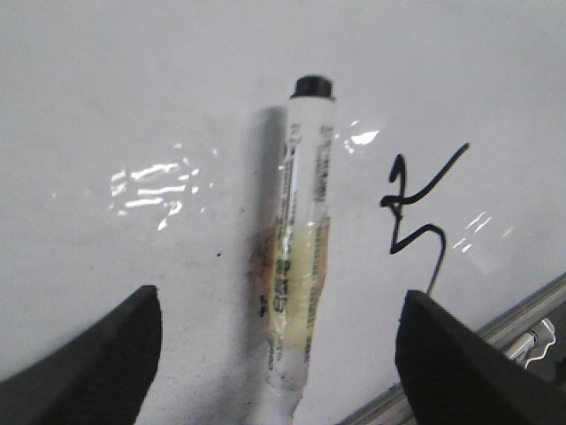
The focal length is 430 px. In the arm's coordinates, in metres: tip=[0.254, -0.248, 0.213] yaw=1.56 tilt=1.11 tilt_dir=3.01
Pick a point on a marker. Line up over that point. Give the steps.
Marker: at (303, 220)
Going straight down, the gripper lands at: (231, 401)
Gap right in the picture ≈ 0.008 m
Gap up in the picture ≈ 0.037 m
Picture right, in the arm's axes = (cos(yaw), sin(yaw)) = (cos(1.56), sin(1.56)) = (0.011, 1.000)
Picture up, in the arm's axes = (-sin(yaw), cos(yaw)) = (-1.000, 0.011)
Move = gap right · picture right + gap up · picture up = 0.008 · (0.011, 1.000) + 0.037 · (-1.000, 0.011) = (-0.037, 0.008) m
New position = tip + move = (0.254, -0.248) + (-0.037, 0.008) = (0.217, -0.240) m
Length of the move = √((-0.037)² + 0.008²) = 0.038 m
Lined up already (within 0.02 m)? 0.038 ≥ 0.02, so no
